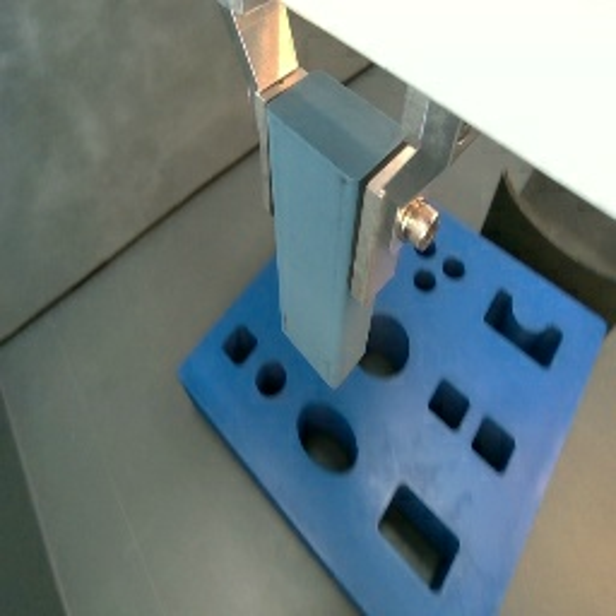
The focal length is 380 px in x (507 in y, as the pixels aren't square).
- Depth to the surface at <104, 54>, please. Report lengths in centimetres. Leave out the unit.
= 37.1
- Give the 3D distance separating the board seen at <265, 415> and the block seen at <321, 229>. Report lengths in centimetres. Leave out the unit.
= 15.0
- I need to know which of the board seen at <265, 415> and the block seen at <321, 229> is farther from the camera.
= board
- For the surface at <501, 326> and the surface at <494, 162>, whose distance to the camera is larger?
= surface at <494, 162>
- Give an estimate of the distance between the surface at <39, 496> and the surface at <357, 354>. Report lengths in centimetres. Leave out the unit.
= 27.3
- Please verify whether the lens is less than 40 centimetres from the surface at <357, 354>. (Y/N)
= Y
